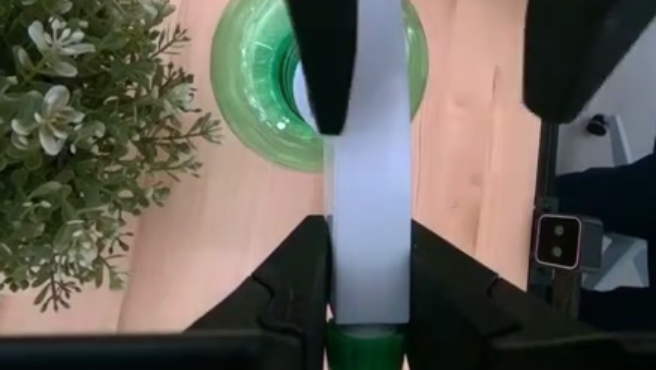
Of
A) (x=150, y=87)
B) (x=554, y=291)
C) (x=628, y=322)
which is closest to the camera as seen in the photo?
(x=150, y=87)

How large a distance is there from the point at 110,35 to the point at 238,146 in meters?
0.183

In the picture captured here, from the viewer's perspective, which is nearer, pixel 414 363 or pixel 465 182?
pixel 414 363

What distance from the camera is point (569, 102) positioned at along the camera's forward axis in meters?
0.081

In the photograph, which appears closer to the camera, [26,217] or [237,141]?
[26,217]

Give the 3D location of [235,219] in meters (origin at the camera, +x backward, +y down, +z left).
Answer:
(-0.361, 0.025, 0.069)

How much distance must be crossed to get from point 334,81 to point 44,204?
0.138 metres

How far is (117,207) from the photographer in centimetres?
19.9

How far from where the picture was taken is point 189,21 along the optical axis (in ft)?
1.162

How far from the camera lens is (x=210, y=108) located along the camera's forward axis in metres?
0.357

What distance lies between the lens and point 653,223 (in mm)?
937

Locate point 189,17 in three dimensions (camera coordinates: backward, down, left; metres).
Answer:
(-0.354, -0.126, 0.104)

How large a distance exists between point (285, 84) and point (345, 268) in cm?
8.9

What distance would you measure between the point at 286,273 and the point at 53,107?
0.100m

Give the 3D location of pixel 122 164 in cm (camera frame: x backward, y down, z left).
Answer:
(-20.0, -0.9, 8.6)

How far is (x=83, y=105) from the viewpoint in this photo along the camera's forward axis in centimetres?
18.0

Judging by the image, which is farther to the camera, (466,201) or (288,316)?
(466,201)

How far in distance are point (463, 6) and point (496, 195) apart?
0.173m

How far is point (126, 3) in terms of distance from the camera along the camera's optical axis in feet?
0.634

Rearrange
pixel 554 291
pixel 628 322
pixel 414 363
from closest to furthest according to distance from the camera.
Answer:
1. pixel 414 363
2. pixel 554 291
3. pixel 628 322

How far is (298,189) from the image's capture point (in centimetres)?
37.7

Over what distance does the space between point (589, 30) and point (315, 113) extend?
0.146 feet

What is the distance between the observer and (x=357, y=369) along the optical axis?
0.090 m
